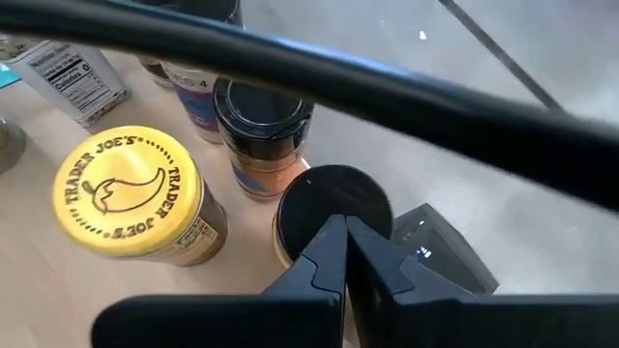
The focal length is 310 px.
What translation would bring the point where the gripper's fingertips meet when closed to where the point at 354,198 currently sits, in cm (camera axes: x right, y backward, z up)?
(0.5, -1.6, 0.9)

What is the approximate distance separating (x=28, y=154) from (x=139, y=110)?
76 mm

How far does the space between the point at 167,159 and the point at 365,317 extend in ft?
0.283

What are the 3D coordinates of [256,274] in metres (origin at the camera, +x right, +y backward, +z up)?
(-0.039, -0.209, -0.066)

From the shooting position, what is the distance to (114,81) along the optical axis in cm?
21.1

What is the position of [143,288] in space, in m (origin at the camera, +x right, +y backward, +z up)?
(-0.108, -0.197, -0.072)

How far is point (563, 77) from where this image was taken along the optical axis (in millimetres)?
1504

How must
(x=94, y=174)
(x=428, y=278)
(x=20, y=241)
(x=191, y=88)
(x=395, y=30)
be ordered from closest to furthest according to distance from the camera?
(x=428, y=278), (x=94, y=174), (x=191, y=88), (x=20, y=241), (x=395, y=30)

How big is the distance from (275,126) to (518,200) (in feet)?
4.613

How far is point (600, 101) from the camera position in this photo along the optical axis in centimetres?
149.0

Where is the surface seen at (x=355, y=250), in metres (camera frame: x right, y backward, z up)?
(0.011, -0.084, -0.020)

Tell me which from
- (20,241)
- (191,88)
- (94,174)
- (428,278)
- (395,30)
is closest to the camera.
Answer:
(428,278)

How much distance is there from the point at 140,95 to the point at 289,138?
165mm

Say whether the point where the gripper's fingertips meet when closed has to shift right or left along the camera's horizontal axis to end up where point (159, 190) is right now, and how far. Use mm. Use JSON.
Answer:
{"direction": "left", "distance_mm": 65}

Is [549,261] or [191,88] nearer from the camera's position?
[191,88]

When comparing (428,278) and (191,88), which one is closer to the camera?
(428,278)

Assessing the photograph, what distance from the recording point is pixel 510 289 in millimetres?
1127

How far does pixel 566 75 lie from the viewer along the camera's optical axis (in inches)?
59.51

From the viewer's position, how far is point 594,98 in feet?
4.893

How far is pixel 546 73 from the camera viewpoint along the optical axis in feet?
4.921

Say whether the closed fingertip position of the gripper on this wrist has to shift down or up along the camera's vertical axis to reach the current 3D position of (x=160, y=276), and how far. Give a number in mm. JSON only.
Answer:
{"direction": "down", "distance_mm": 47}

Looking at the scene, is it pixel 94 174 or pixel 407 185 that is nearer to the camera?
pixel 94 174

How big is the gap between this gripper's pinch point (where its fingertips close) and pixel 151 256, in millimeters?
73

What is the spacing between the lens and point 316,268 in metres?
0.068

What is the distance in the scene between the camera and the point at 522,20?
1600 millimetres

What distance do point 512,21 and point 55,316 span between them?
202.4 centimetres

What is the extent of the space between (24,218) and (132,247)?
157 mm
